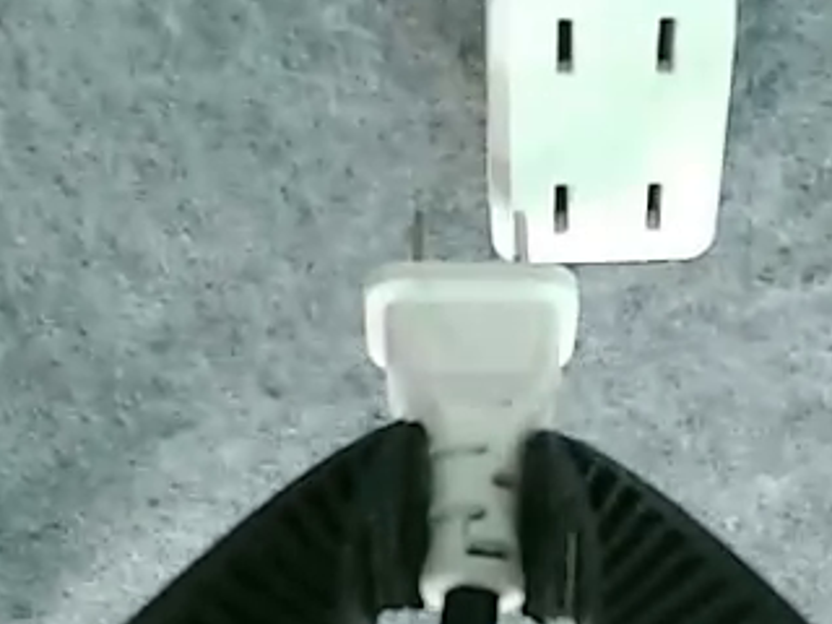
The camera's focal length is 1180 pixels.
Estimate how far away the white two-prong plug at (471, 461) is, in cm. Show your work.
Actual span ≈ 3.6 cm
Opposite edges: (471, 263), (471, 586)
Apparent span = 586 - 263 = 323 px
Depth = focal length * actual span / apparent span = 1180 * 3.6 / 323 = 13.2 cm
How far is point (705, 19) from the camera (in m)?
0.154
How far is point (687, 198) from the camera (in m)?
0.166
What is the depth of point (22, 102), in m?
0.184
